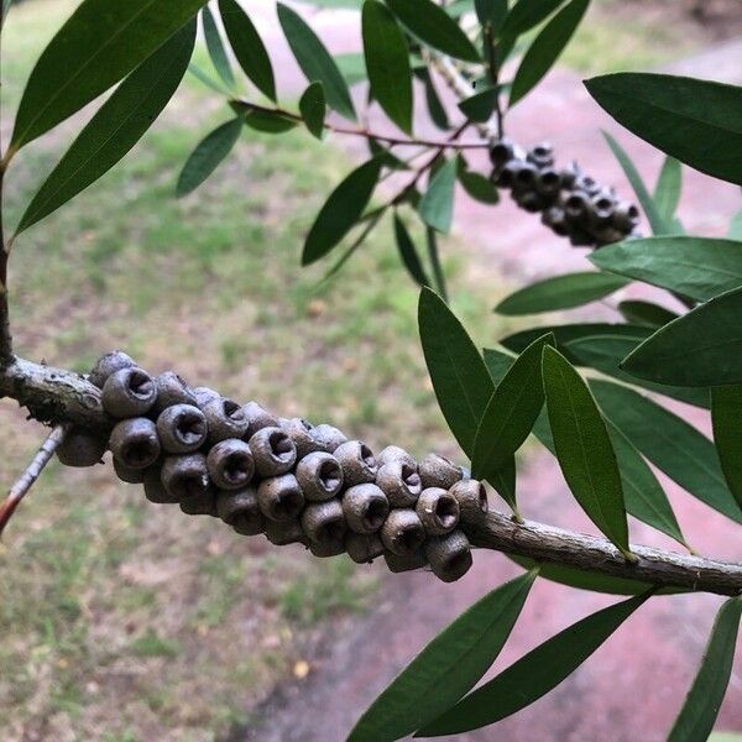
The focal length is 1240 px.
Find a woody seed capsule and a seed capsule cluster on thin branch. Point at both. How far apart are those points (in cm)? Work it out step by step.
Woody seed capsule: at (129, 392), depth ≈ 15.3 cm
Seed capsule cluster on thin branch: at (281, 474), depth ≈ 16.0 cm
Difference across the image ≈ 2.1 cm
Depth difference = 16.0 - 15.3 = 0.7 cm
Total distance = √(difference across the image² + depth difference²) = √(2.1² + 0.7²) = 2.2 cm
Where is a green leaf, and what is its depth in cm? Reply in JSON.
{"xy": [532, 674], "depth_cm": 18.0}
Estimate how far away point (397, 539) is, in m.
0.16
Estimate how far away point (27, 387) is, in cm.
15.1
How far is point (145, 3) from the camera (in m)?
0.14
